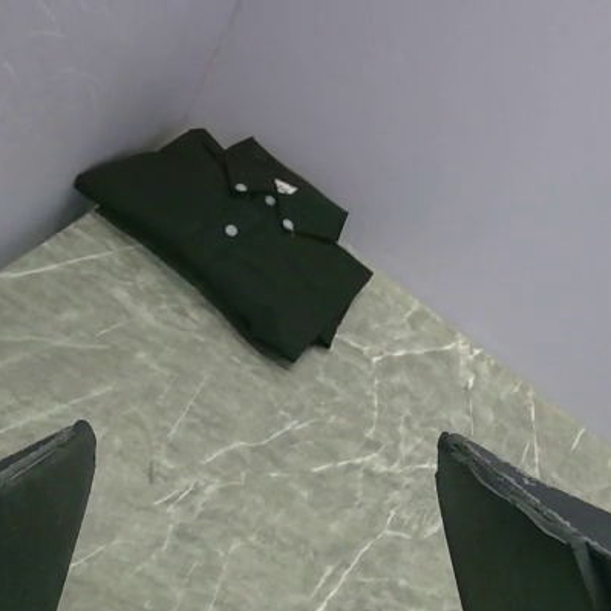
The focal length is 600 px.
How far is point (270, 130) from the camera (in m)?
0.72
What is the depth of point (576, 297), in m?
0.70
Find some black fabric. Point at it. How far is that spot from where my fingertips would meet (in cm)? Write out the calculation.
Where the fingertips would meet: at (263, 442), depth ≈ 14.9 cm
Black fabric: at (284, 284), depth ≈ 60.1 cm
Ahead = object depth - fingertip depth = 60.1 - 14.9 = 45.2 cm
Right of the fingertips ≈ 0.3 cm
Down from the fingertips ≈ -10.5 cm
Straight-line distance = √(ahead² + right² + down²) = √(45.2² + 0.3² + (-10.5)²) = 46.4 cm
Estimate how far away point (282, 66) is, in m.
0.67
